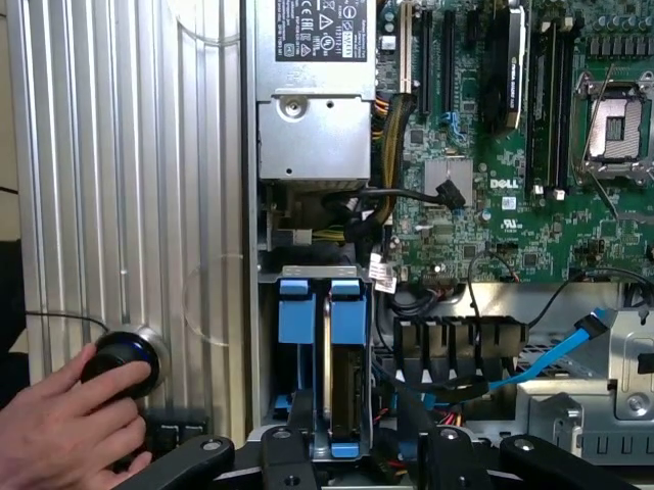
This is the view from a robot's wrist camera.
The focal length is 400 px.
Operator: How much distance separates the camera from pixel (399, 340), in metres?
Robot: 0.317 metres
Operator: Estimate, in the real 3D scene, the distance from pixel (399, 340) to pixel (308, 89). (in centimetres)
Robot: 19.9 centimetres
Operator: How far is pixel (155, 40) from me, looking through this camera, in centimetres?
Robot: 38.6 centimetres
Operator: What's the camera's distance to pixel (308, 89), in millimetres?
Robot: 222 millimetres
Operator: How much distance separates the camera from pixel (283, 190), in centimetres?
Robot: 26.7 centimetres
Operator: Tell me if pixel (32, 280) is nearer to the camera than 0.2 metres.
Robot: no
